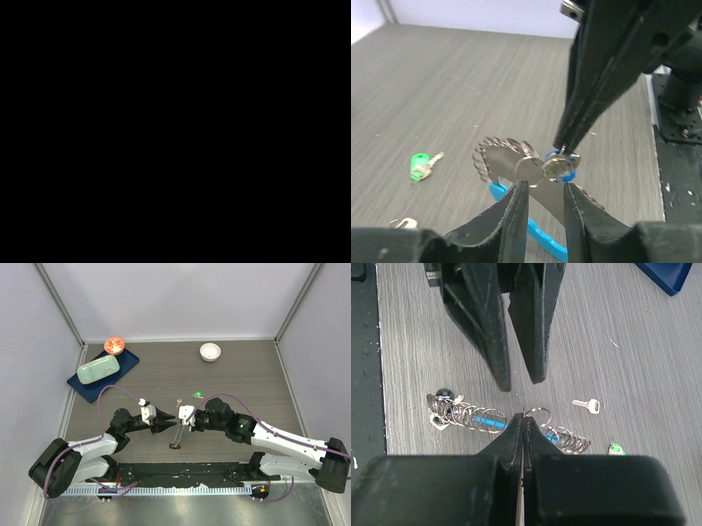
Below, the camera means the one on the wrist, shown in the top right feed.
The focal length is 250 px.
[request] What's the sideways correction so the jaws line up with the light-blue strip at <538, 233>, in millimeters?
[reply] 10 mm to the left.
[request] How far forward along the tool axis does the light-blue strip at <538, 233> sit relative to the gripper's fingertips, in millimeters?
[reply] 25 mm.
